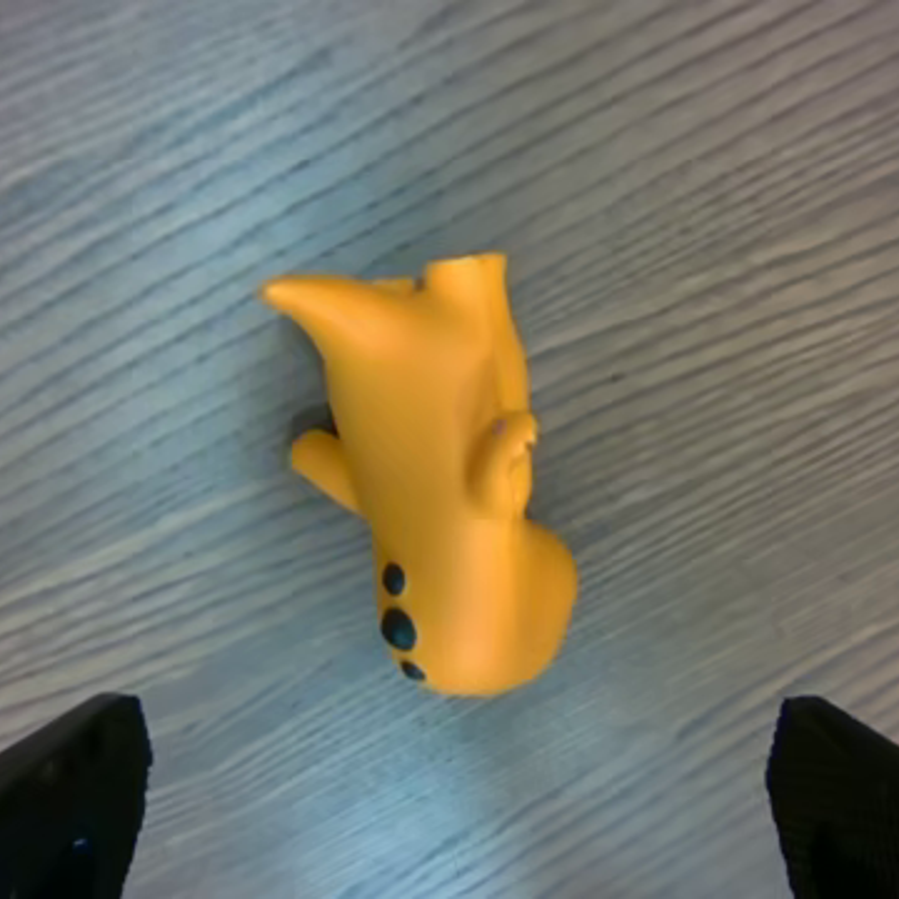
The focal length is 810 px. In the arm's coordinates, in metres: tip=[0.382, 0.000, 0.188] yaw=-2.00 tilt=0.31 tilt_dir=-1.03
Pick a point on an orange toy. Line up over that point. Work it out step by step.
Orange toy: at (433, 488)
Going straight down, the gripper lands at: (353, 475)
Offset right in the image ≈ 0.021 m
Offset up in the image ≈ 0.000 m
Image right, in the arm's axes = (cos(yaw), sin(yaw)) = (cos(-2.00), sin(-2.00)) = (-0.416, -0.909)
Image up, in the arm's axes = (-sin(yaw), cos(yaw)) = (0.909, -0.416)
Move = offset right · image right + offset up · image up = 0.021 · (-0.416, -0.909) + 0.000 · (0.909, -0.416) = (-0.009, -0.019) m
New position = tip + move = (0.382, 0.000) + (-0.009, -0.019) = (0.373, -0.019) m
Length of the move = √((-0.009)² + (-0.019)²) = 0.021 m
Lined up already (within 0.02 m)? 0.021 ≥ 0.02, so no
